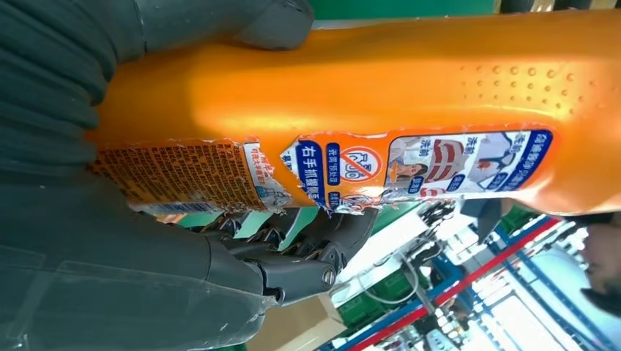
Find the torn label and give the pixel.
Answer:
(322, 171)

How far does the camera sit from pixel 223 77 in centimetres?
11.4
